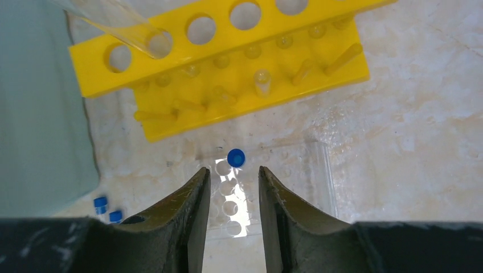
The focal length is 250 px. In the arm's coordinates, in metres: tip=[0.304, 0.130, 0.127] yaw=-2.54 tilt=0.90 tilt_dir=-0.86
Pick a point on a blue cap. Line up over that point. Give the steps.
Blue cap: pixel (235, 157)
Where the gripper would land: (240, 168)
Error right in the picture ≈ -0.004 m
Error up in the picture ≈ 0.007 m
Picture right, in the arm's axes = (cos(yaw), sin(yaw)) = (cos(-2.54), sin(-2.54)) = (-0.824, -0.566)
Picture up, in the arm's axes = (-sin(yaw), cos(yaw)) = (0.566, -0.824)
Move = error right × picture right + error up × picture up = -0.004 × (-0.824, -0.566) + 0.007 × (0.566, -0.824) = (0.007, -0.004) m
Goal = tip + move = (0.304, 0.130) + (0.007, -0.004) = (0.311, 0.126) m
Length of the move = √(0.007² + (-0.004)²) = 0.008 m
Lined up before moving (within 0.02 m)? 0.008 < 0.02, so yes
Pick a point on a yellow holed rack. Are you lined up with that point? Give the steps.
Yellow holed rack: pixel (198, 78)
Where the gripper would land: (240, 168)
Error right in the picture ≈ -0.051 m
Error up in the picture ≈ 0.083 m
Picture right, in the arm's axes = (cos(yaw), sin(yaw)) = (cos(-2.54), sin(-2.54)) = (-0.824, -0.566)
Picture up, in the arm's axes = (-sin(yaw), cos(yaw)) = (0.566, -0.824)
Move = error right × picture right + error up × picture up = -0.051 × (-0.824, -0.566) + 0.083 × (0.566, -0.824) = (0.089, -0.040) m
Goal = tip + move = (0.304, 0.130) + (0.089, -0.040) = (0.393, 0.090) m
Length of the move = √(0.089² + (-0.040)²) = 0.098 m
Lined up (within 0.02 m)? 0.098 ≥ 0.02, so no
